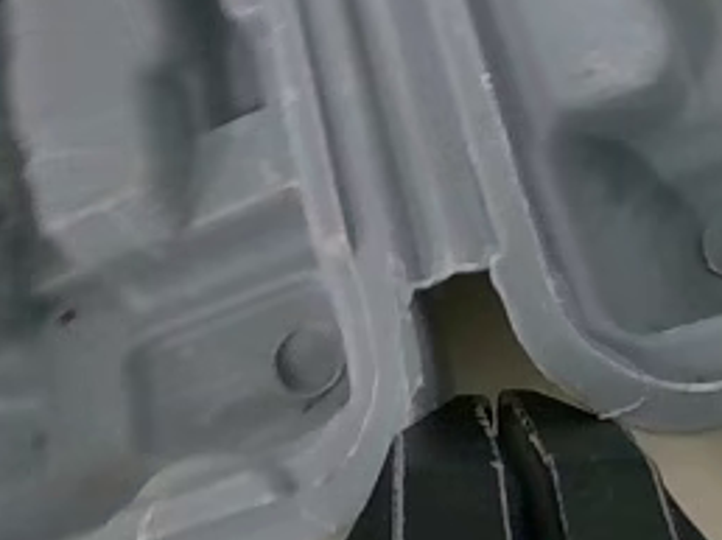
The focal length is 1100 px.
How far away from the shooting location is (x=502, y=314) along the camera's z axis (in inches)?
4.12

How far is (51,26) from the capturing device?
128 millimetres

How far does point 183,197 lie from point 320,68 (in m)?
0.024

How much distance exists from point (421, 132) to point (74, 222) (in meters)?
0.043

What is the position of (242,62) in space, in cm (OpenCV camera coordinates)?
(-1.4, -2.4, 12.8)

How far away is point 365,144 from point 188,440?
0.043m

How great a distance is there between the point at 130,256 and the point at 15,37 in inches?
1.13

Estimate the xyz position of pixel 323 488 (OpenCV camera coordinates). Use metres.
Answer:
(-0.003, 0.019, 0.092)

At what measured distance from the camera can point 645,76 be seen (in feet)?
0.320

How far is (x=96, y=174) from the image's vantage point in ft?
0.392

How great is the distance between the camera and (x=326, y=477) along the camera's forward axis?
0.092m

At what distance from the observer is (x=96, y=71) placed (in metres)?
0.124

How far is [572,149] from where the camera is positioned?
100 millimetres

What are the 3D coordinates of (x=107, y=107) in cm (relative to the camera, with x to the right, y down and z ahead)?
(-2.8, -1.8, 12.2)

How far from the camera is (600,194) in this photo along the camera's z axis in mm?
101

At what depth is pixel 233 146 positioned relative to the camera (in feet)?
0.382
